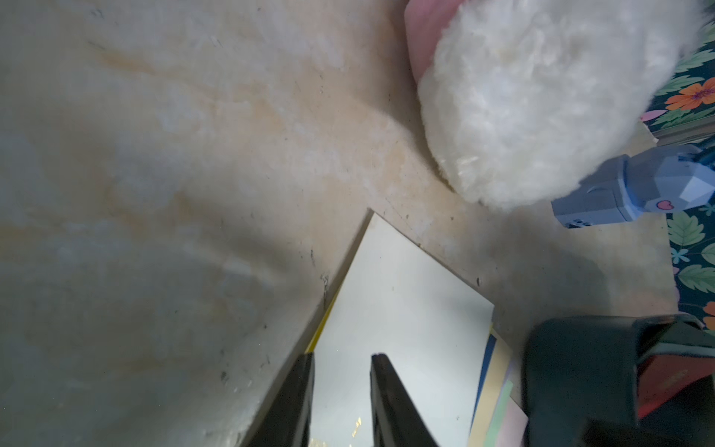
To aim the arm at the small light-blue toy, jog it 0.255 m right and 0.017 m up.
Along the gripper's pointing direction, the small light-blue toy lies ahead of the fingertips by 0.150 m.
